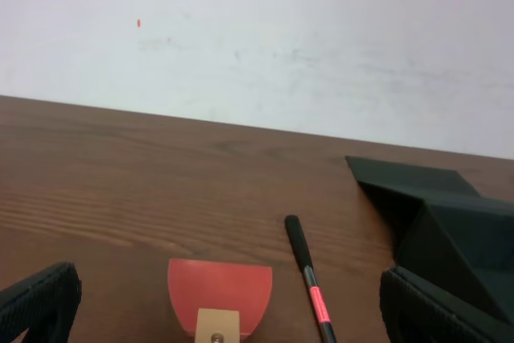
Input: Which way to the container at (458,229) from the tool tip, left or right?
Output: Right.
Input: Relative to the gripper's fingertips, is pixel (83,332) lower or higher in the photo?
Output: In the photo, pixel (83,332) appears lower than the gripper's fingertips.
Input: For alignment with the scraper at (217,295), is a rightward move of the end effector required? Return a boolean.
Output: False
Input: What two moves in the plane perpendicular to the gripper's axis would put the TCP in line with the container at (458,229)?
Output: The gripper should go 0.229 m right and 0.115 m down.
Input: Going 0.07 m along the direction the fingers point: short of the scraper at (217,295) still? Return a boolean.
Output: True
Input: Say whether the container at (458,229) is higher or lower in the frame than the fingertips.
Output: In the frame, the container at (458,229) appears higher than the fingertips.
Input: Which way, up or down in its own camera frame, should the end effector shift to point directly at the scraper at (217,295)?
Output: Move down in the image.
